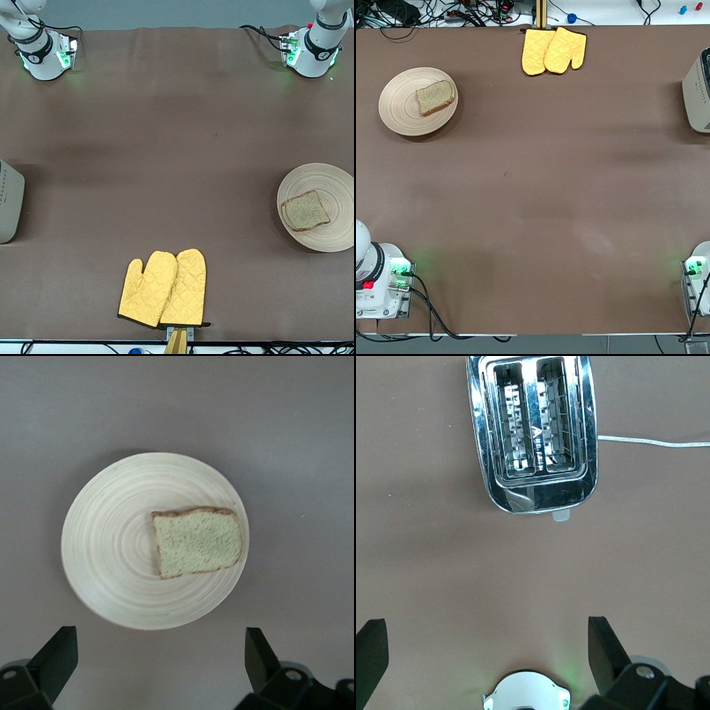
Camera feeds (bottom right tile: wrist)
Prompt: Could you work out how far sideways the hand has to go to line up with the toaster at 532,410?
Response: 4.1 centimetres right

Prompt: How far should the end effector advance along its axis to be level with the toaster at 532,410?
Response: 28.1 centimetres

Prompt: Tell me whether the toaster at 532,410 is above or below the gripper axis in the wrist view, and how far.
Response: 14.0 centimetres up

